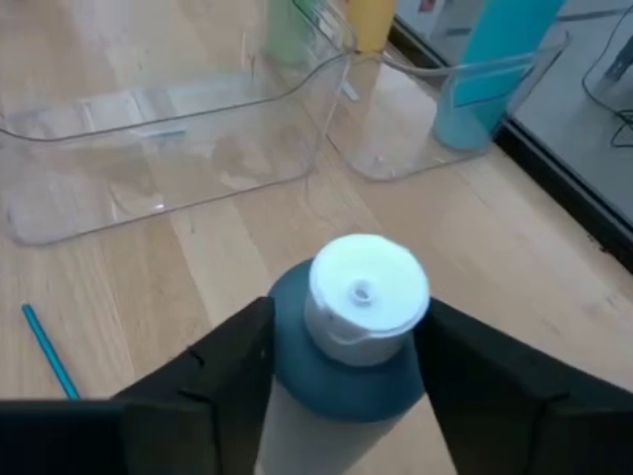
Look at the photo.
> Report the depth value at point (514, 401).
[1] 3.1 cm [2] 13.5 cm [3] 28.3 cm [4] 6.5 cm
[4] 6.5 cm
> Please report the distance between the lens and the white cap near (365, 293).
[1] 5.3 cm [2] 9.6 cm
[2] 9.6 cm
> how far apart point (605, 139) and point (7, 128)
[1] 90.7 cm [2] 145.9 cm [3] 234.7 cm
[3] 234.7 cm
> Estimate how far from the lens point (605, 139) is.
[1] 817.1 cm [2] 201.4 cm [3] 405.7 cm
[2] 201.4 cm
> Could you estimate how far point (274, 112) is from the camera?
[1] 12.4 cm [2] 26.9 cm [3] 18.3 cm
[2] 26.9 cm
